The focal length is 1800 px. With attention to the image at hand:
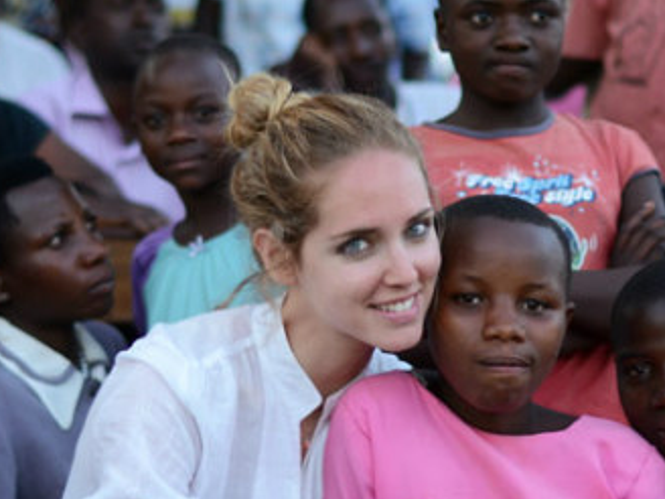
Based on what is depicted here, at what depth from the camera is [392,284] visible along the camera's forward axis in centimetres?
300

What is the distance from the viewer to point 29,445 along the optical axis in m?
3.68

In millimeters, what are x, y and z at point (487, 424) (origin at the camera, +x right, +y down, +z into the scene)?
(270, 306, 3137)

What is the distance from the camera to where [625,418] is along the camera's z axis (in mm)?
3474

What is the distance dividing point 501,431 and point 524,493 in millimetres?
135

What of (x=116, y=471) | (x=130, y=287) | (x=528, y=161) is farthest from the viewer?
(x=130, y=287)

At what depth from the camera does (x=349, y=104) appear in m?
3.13

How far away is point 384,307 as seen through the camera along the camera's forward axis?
3031 mm

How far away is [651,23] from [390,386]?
2.04m

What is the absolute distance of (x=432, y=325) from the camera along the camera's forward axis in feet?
10.3

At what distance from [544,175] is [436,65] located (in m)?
4.09

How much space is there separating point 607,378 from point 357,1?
2.25 meters

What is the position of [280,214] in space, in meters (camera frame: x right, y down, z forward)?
(-0.09, -0.06, 3.09)

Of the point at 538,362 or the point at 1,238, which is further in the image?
the point at 1,238

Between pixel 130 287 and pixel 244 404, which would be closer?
pixel 244 404

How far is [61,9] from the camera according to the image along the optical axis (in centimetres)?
653

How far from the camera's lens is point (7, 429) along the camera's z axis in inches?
144

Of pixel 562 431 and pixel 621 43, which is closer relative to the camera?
pixel 562 431

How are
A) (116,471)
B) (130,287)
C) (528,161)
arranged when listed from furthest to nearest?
1. (130,287)
2. (528,161)
3. (116,471)

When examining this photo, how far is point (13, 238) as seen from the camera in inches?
158

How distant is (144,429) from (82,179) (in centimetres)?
221

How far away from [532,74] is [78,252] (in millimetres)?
1103

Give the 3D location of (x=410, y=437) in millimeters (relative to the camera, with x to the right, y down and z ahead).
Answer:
(134, 323, 3097)
